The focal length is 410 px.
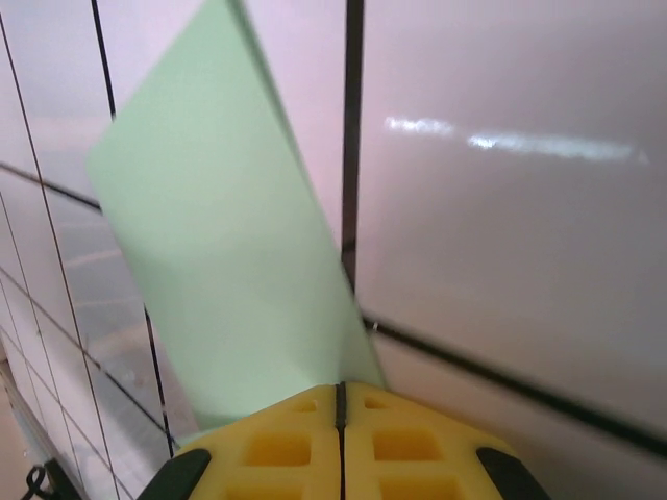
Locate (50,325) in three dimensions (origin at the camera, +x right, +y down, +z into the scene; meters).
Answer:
(-0.198, 0.050, 0.285)

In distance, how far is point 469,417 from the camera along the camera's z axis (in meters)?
0.074

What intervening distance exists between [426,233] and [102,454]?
1.043ft

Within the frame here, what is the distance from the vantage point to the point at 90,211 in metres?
0.173

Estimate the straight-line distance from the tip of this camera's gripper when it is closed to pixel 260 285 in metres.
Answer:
0.036

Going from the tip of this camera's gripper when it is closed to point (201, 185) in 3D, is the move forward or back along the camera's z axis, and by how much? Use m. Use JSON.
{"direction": "forward", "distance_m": 0.018}

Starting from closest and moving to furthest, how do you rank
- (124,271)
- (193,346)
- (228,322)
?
(228,322) → (193,346) → (124,271)

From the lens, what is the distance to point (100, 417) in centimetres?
26.2

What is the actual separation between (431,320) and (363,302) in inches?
0.61

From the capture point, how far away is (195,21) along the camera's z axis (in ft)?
0.310

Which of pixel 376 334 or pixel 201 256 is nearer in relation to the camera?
pixel 376 334

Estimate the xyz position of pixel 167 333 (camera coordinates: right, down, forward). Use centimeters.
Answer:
(-6.2, 3.0, 15.4)

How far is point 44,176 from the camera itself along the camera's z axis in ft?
0.663

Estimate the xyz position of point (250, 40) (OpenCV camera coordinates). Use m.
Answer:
(-0.017, -0.044, 0.085)

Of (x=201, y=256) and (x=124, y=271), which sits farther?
(x=124, y=271)

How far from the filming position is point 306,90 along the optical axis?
7.8 cm

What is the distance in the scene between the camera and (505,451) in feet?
0.218

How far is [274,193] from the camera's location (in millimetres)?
92

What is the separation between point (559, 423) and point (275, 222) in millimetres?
67

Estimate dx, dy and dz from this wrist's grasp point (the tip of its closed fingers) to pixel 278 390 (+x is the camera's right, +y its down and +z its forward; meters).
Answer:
(-0.017, 0.003, 0.021)

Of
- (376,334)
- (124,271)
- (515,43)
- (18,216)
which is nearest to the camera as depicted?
(515,43)

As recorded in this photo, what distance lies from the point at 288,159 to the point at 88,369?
232 millimetres

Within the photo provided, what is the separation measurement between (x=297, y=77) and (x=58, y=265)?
8.40 inches

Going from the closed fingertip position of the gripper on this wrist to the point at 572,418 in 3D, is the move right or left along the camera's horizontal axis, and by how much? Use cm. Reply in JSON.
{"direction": "right", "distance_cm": 3.4}

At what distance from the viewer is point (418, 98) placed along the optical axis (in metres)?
0.064

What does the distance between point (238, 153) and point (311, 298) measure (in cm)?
3.8

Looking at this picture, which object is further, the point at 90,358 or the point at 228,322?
the point at 90,358
